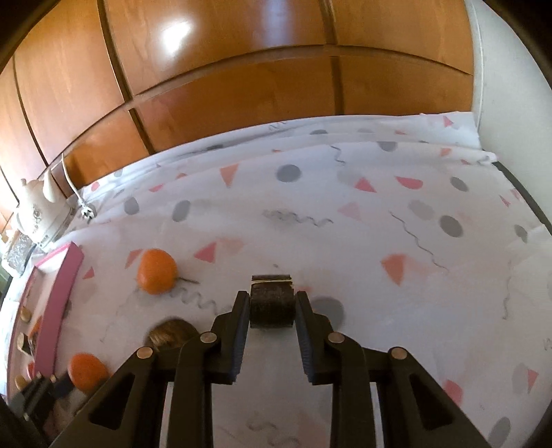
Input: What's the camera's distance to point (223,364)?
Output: Maybe 7 cm.
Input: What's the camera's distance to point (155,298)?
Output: Maybe 16 cm.
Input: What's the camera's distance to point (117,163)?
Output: Maybe 36 cm.
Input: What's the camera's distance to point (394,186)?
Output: Maybe 20 cm.
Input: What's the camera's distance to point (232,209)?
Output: Maybe 22 cm.
